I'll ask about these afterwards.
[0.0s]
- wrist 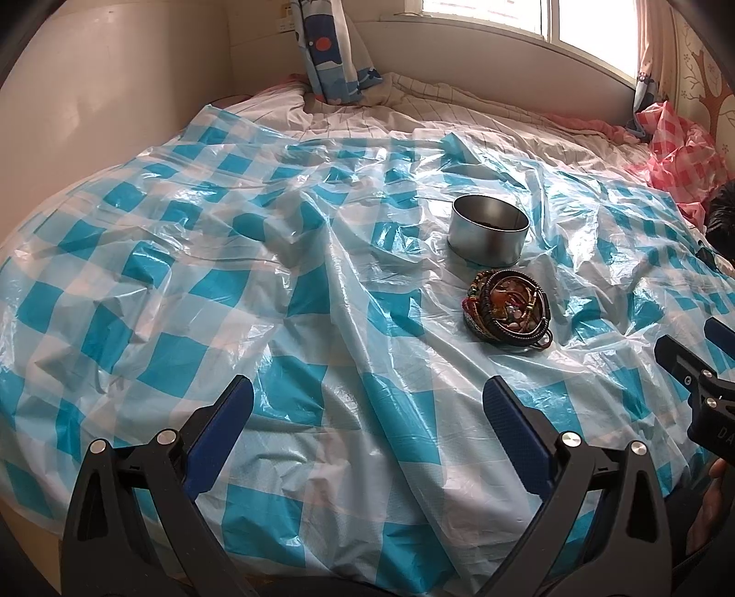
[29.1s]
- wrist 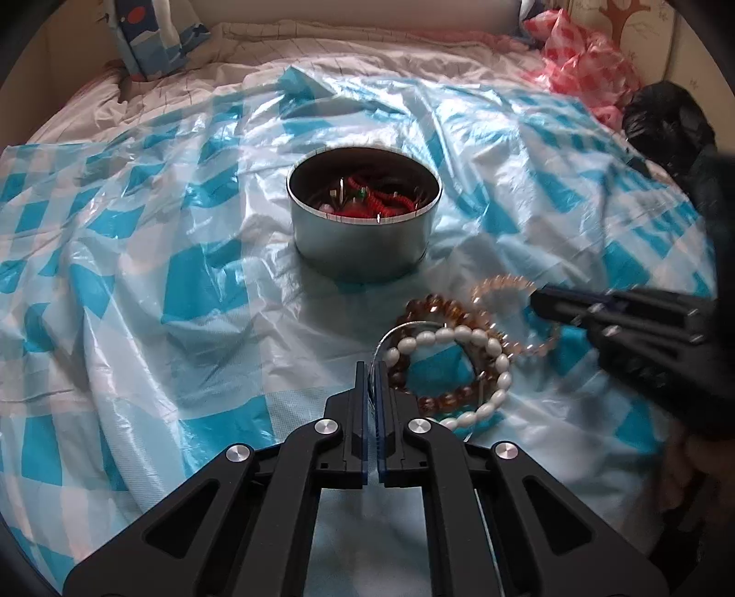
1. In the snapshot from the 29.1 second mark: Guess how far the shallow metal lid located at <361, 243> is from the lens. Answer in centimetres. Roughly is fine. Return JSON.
{"estimate_cm": 15}
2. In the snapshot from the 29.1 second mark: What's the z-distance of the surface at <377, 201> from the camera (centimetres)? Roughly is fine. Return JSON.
{"estimate_cm": 19}
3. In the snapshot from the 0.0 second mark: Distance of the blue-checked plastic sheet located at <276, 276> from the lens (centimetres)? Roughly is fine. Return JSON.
{"estimate_cm": 29}
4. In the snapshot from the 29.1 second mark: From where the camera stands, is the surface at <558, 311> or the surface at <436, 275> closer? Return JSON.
{"estimate": "surface at <558, 311>"}
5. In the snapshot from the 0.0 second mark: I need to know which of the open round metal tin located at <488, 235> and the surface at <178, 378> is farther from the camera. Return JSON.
{"estimate": "open round metal tin located at <488, 235>"}
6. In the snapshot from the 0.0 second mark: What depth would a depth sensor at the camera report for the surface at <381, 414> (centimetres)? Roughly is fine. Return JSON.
{"estimate_cm": 17}
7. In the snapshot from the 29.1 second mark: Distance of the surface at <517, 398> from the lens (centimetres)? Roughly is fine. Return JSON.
{"estimate_cm": 14}
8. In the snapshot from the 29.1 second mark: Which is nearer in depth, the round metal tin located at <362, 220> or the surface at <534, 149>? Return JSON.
{"estimate": "round metal tin located at <362, 220>"}
